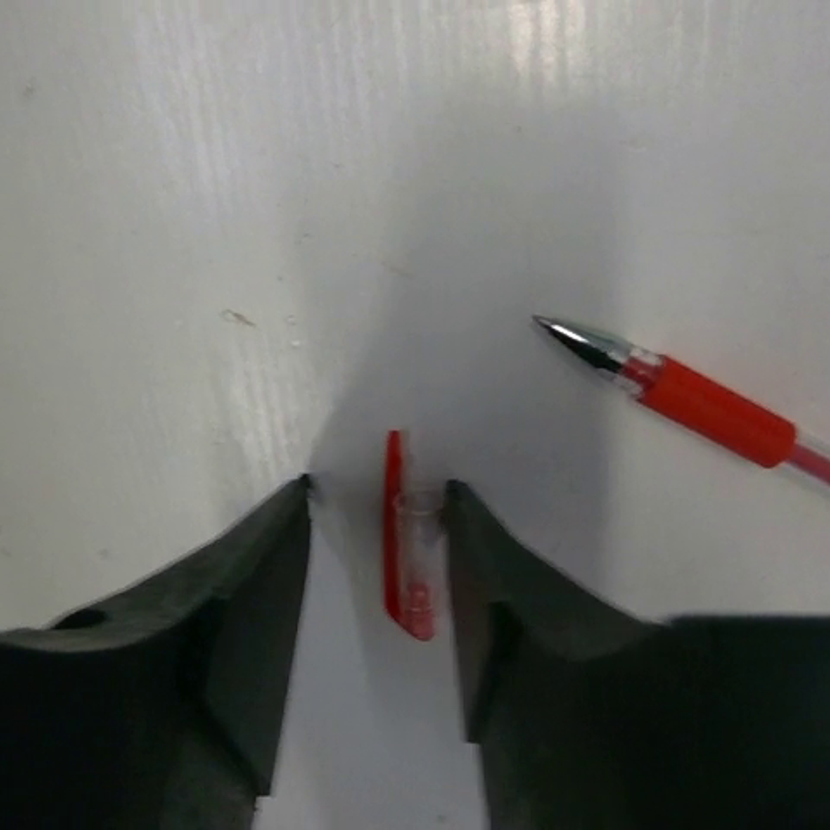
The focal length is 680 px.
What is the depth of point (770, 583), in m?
0.146
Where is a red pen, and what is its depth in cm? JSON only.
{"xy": [657, 381], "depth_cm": 12.7}
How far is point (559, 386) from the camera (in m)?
0.136
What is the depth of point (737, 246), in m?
0.122
